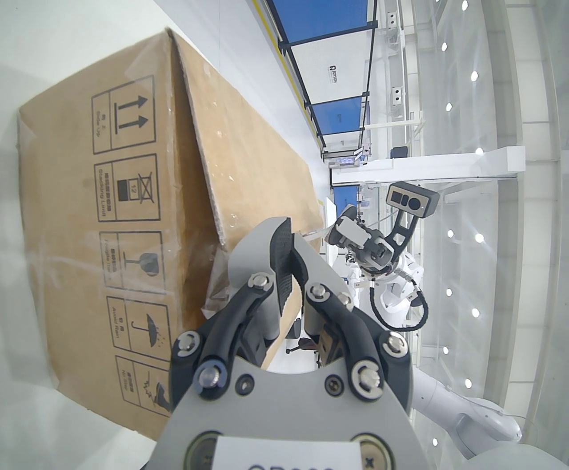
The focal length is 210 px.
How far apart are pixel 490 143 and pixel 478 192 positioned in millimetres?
1080

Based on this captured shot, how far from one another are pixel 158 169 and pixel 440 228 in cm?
679.5

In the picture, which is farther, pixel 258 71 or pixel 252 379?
pixel 258 71

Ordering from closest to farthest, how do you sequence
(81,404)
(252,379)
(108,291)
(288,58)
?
(252,379) < (108,291) < (81,404) < (288,58)

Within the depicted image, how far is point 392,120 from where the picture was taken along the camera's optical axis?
5407mm

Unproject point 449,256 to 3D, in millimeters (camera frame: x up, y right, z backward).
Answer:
(-539, 4097, -5327)

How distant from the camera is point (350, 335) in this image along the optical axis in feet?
0.229

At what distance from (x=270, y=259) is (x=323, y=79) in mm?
3888

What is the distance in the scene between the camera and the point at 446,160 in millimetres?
4466

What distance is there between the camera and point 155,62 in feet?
0.316

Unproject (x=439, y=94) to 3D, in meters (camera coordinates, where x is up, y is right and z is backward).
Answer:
(3.495, 3.685, -4.955)

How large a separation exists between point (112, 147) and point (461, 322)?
6.840 metres

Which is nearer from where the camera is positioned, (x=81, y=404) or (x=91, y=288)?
(x=91, y=288)

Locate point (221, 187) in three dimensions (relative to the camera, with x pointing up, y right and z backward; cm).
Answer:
(2.6, -3.7, -11.3)

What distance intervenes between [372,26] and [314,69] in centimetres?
92.0

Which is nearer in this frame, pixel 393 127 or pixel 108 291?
pixel 108 291

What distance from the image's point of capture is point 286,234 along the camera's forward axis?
0.119 m

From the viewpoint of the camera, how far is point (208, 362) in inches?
2.43

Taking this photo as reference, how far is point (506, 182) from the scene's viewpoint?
12.598 feet

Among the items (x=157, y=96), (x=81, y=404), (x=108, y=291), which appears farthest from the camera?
(x=81, y=404)

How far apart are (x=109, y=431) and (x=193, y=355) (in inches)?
10.74

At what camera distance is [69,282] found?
0.132 metres

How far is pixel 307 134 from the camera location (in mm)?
4061
